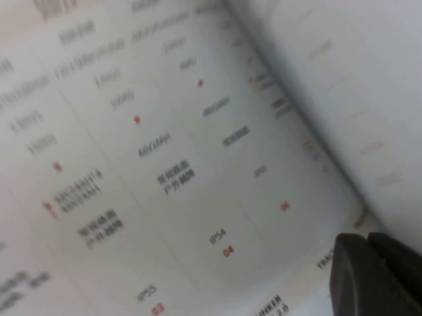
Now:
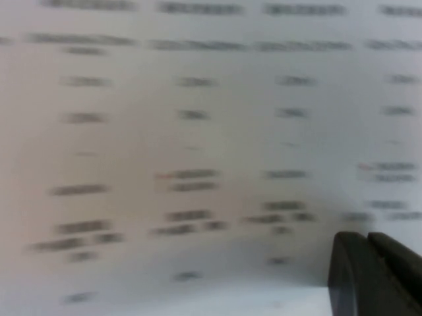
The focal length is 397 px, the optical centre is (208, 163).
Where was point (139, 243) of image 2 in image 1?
out of view
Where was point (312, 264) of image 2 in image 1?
out of view
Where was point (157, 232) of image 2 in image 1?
out of view
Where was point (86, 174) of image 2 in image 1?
out of view
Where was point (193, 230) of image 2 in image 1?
out of view
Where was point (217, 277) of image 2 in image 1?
out of view
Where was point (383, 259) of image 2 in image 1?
on the gripper
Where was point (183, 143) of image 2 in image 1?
out of view
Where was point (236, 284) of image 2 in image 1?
out of view
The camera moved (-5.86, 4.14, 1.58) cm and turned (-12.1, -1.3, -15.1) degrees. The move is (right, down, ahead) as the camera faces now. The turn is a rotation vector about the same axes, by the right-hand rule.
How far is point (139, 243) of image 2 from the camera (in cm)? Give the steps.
Match in image 1: out of view, so can't triangulate
Depth by eye: about 12.7 cm
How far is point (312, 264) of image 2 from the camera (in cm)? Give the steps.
Match in image 1: out of view, so can't triangulate
Depth by eye: about 13.4 cm
